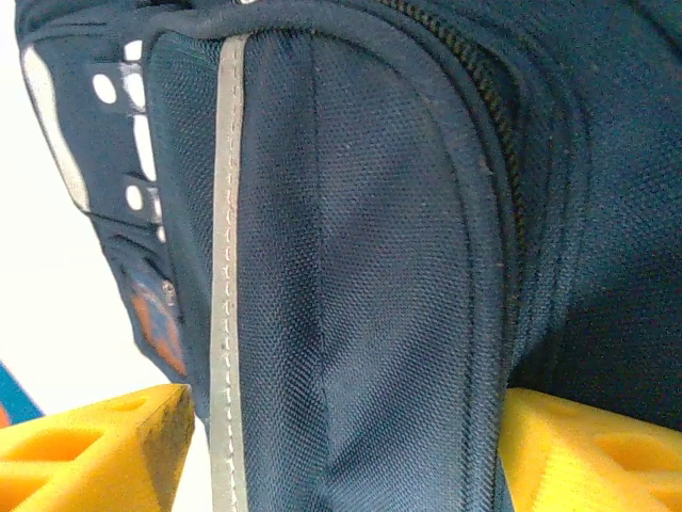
lateral correction for the bag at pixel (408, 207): Right 1.1 cm.
vertical error from the tool axis to the bag, wrist view: Up 4.5 cm.
